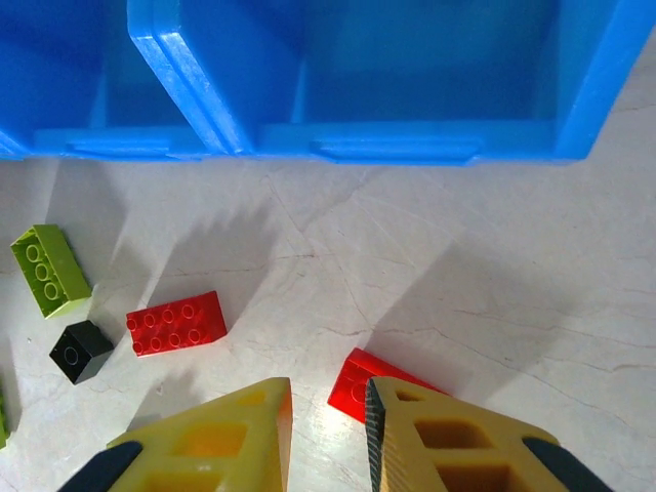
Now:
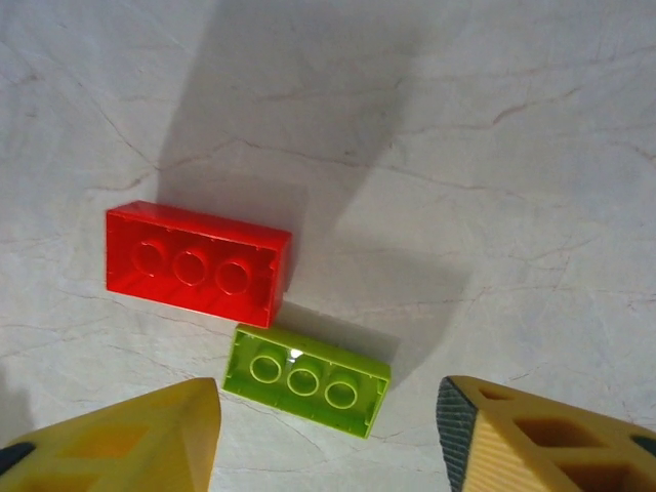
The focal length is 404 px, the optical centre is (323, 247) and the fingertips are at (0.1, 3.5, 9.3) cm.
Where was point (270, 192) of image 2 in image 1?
[446, 366]
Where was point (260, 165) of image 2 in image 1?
[444, 348]
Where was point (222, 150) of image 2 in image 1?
[421, 332]
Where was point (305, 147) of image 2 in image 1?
[479, 346]
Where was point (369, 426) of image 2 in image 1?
out of view
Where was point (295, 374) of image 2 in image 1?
out of view
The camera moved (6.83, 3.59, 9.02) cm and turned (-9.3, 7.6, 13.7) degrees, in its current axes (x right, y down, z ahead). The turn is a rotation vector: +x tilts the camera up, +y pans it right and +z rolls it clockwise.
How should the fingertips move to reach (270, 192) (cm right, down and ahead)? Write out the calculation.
In image 1: (446, 366)
Lens distortion: small
With the camera's turn undone = (446, 366) rotated by (9.3, -7.6, -13.7) degrees = (403, 271)
Parallax in x = 403 − 270 = 133 px
Pixels from centre = 403 − 323 = 80 px
Depth = (focal length × move right − pixels from centre × move ahead) / parallax = (404 × 6.83 − 80 × 9.02) / 133 = (2759.32 − 721.6) / 133 = 2037.72 / 133 = 15.3 cm
Right of the camera = (x − centre x) × depth / focal length = (270 − 323) × 15.3 / 404 = -2.0 cm
Down from the camera = (y − centre y) × depth / focal length = (192 − 247) × 15.3 / 404 = -2.1 cm
From the fingertips = (right, down, depth) − fingertips = (-2.0, -2.1, 15.3) − (0.1, 3.5, 9.3) = (-2.1, -5.6, 6.0) cm
Between the fingers? no
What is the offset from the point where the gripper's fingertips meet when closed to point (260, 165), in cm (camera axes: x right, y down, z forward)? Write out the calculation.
In image 1: (444, 348)
Lens distortion: small
With the camera's turn undone = (444, 348) rotated by (9.3, -7.6, -13.7) degrees = (398, 255)
Parallax in x = 398 − 260 = 138 px
Pixels from centre = 398 − 323 = 75 px
Depth = (focal length × move right − pixels from centre × move ahead) / parallax = (404 × 6.83 − 75 × 9.02) / 138 = (2759.32 − 676.5) / 138 = 2082.82 / 138 = 15.1 cm
Right of the camera = (x − centre x) × depth / focal length = (260 − 323) × 15.1 / 404 = -2.4 cm
Down from the camera = (y − centre y) × depth / focal length = (165 − 247) × 15.1 / 404 = -3.1 cm
From the fingertips = (right, down, depth) − fingertips = (-2.4, -3.1, 15.1) − (0.1, 3.5, 9.3) = (-2.5, -6.6, 5.8) cm
Between the fingers? no
